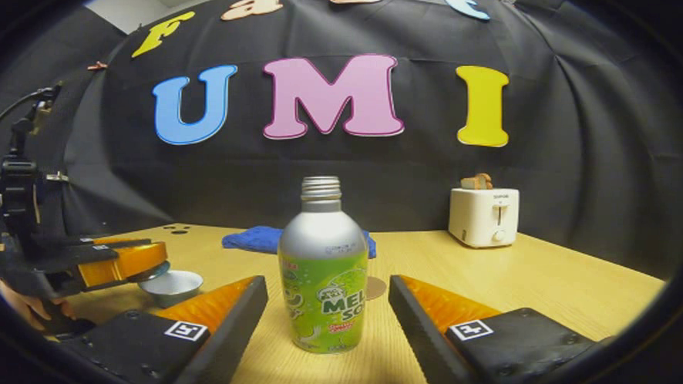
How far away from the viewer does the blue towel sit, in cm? ~55.7 cm.
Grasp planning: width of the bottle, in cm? ~6.8 cm.
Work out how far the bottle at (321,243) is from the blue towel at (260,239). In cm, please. ~42.3 cm.
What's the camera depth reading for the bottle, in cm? ~17.4 cm.
